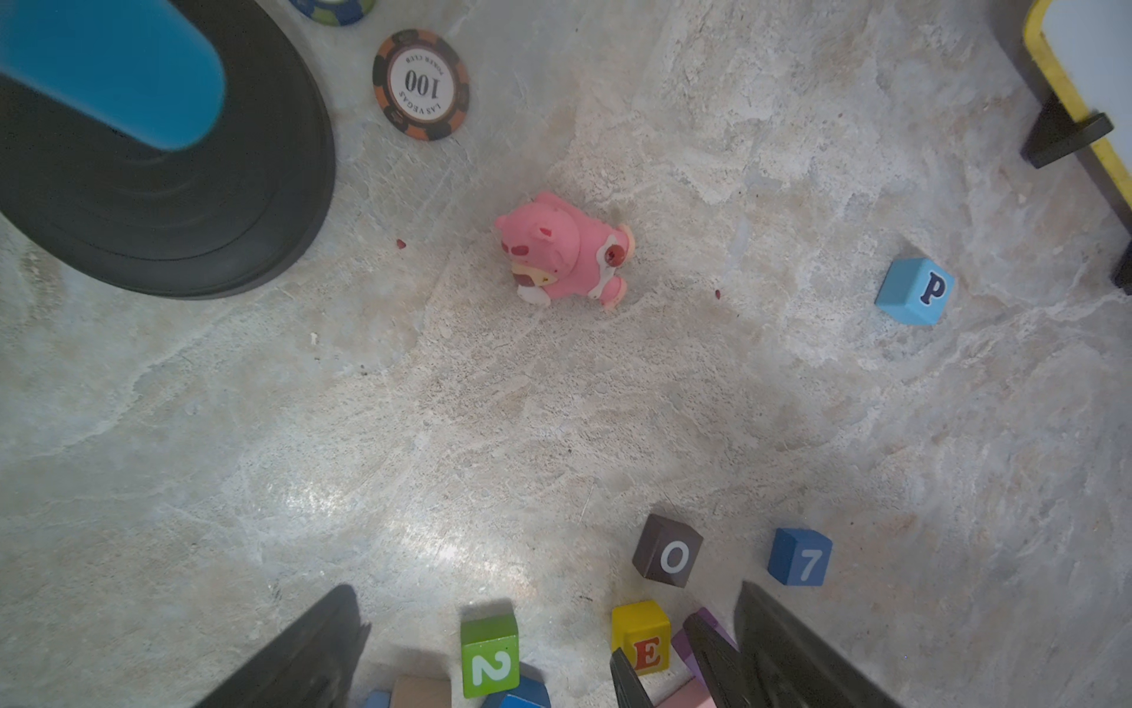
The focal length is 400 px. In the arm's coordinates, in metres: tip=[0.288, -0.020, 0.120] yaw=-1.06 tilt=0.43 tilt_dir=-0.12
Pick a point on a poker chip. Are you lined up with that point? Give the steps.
Poker chip: pixel (421, 85)
Spot straight below the gripper: (493, 451)
Gap right in the picture ~ -0.029 m
Gap up in the picture ~ 0.154 m
Picture right, in the arm's axes = (cos(yaw), sin(yaw)) = (cos(-1.06), sin(-1.06)) = (0.489, -0.872)
Picture up, in the arm's axes = (-sin(yaw), cos(yaw)) = (0.872, 0.489)
Move = gap right * picture right + gap up * picture up = -0.029 * (0.489, -0.872) + 0.154 * (0.872, 0.489) = (0.120, 0.101) m
Goal = tip + move = (0.288, -0.020) + (0.120, 0.101) = (0.408, 0.081) m
Distance to move = sqrt(0.120**2 + 0.101**2) = 0.157 m
Lined up (within 0.02 m)? 0.157 >= 0.02, so no
